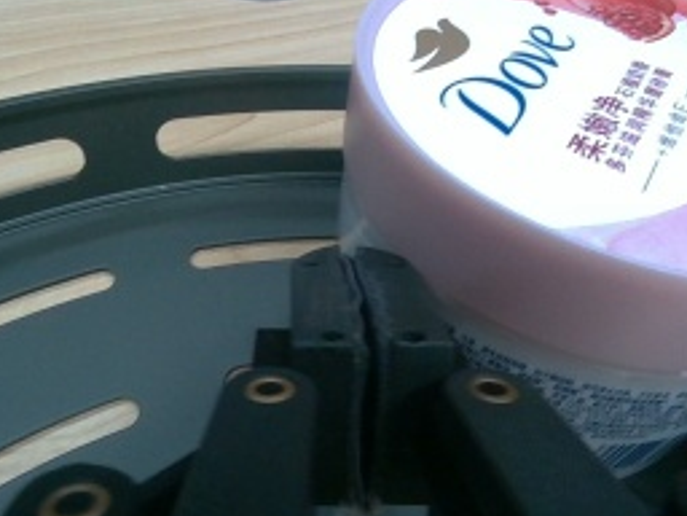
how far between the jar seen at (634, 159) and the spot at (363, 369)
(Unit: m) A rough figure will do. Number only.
0.05
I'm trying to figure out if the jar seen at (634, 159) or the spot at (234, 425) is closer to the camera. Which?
spot at (234, 425)
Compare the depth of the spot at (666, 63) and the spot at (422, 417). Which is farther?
spot at (666, 63)
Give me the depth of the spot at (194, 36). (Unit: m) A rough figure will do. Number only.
0.24
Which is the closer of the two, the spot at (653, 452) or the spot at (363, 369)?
spot at (363, 369)
